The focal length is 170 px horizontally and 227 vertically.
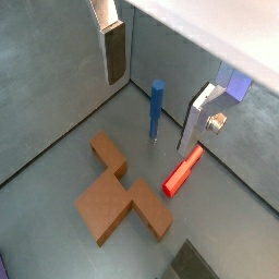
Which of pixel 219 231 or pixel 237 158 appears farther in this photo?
pixel 237 158

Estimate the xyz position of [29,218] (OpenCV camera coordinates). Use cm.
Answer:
(-17.8, 9.8, 28.4)

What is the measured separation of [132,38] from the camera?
0.434 meters

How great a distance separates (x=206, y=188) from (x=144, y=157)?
12.3cm

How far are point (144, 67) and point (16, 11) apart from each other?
26.4 centimetres

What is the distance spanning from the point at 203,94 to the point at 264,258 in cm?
26.2

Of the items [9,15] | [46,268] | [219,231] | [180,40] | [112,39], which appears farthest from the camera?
[180,40]

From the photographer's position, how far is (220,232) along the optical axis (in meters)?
0.275

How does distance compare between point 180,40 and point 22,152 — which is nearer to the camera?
point 22,152

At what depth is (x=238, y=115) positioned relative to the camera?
31.3 centimetres

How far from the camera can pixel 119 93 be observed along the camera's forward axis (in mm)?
425

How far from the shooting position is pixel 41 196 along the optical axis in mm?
302

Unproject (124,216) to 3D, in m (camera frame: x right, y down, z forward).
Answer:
(-0.019, 0.094, 0.281)

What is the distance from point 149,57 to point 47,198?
317 mm

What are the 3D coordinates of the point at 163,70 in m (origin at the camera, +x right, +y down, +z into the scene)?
(0.064, -0.122, 0.392)

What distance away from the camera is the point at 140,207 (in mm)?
263

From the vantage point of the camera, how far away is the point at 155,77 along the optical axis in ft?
1.329

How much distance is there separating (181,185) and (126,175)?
101 millimetres

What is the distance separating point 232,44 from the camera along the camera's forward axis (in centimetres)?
6.1

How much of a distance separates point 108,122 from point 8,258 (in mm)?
245

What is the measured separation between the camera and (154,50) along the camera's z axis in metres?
0.404

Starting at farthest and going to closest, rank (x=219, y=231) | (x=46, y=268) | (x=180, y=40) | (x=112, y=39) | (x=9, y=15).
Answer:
(x=180, y=40) > (x=9, y=15) > (x=219, y=231) > (x=46, y=268) > (x=112, y=39)
